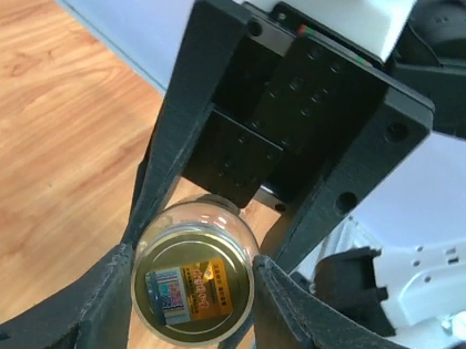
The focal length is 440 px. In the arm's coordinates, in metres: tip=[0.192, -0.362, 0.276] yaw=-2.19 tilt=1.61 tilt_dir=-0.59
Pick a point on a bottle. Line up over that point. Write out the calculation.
Bottle: at (192, 283)
Going straight down, the gripper lands at: (194, 261)
Gap right in the image ≈ -0.003 m
Gap up in the image ≈ -0.013 m
Image right, in the arm's axes = (cos(yaw), sin(yaw)) = (cos(-2.19), sin(-2.19)) = (-0.580, -0.814)
Image up, in the arm's axes = (-sin(yaw), cos(yaw)) = (0.814, -0.580)
Move = gap right × image right + gap up × image up = -0.003 × (-0.580, -0.814) + (-0.013) × (0.814, -0.580) = (-0.009, 0.010) m
Goal = tip + move = (0.192, -0.362) + (-0.009, 0.010) = (0.183, -0.352) m
Length of the move = √((-0.009)² + 0.010²) = 0.013 m
Already lined up (within 0.02 m)? 0.013 < 0.02, so yes
